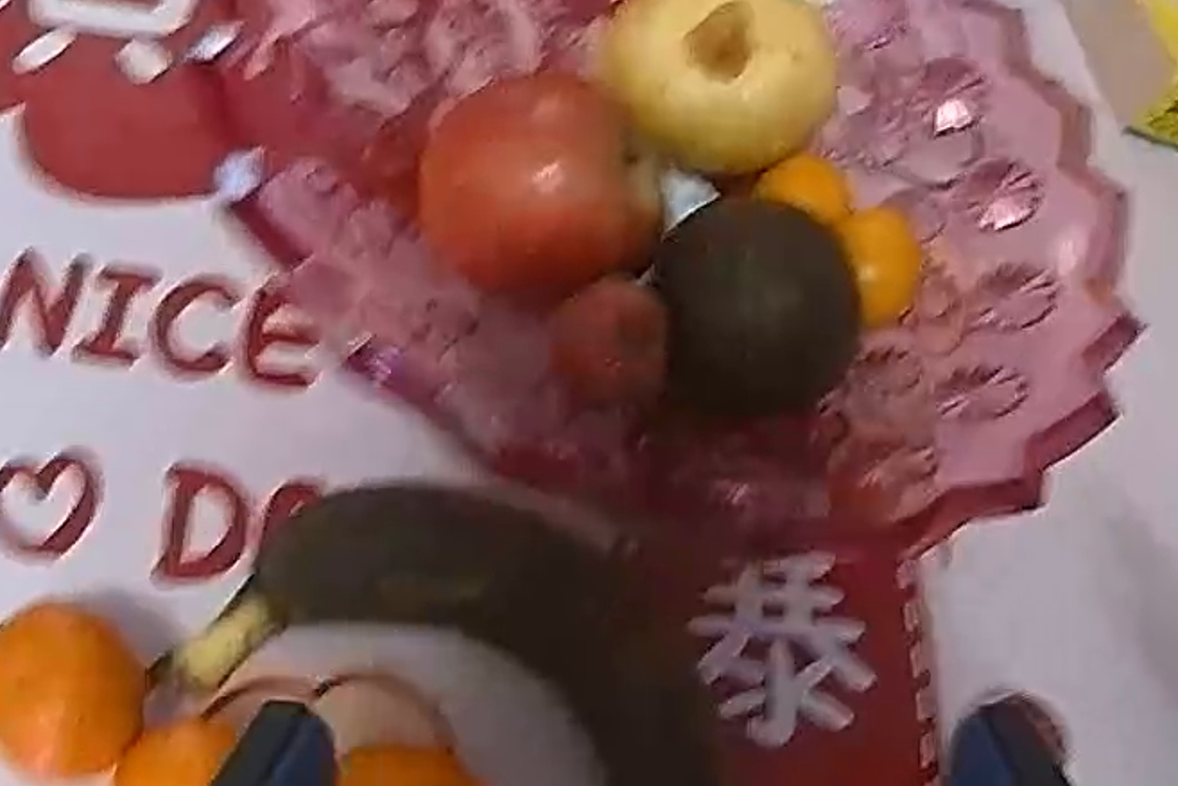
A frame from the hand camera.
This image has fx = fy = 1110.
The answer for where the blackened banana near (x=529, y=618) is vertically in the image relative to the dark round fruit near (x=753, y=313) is down.
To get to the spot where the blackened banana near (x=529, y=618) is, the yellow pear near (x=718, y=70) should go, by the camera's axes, 4.9cm left, 15.0cm down and 6.4cm back.
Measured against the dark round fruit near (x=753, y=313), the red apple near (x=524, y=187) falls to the left in the image.
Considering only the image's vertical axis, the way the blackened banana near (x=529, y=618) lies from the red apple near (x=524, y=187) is down.
